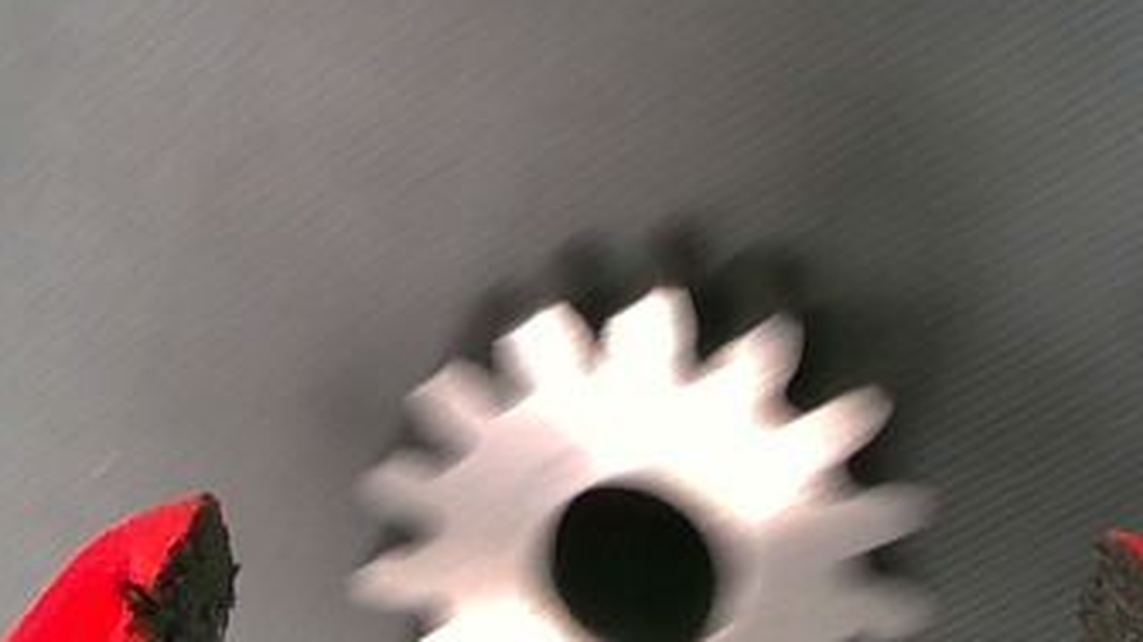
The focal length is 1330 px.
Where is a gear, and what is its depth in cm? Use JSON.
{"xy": [588, 411], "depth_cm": 9.5}
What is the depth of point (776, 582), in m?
0.096
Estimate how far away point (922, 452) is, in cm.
11.7
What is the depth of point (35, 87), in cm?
11.8
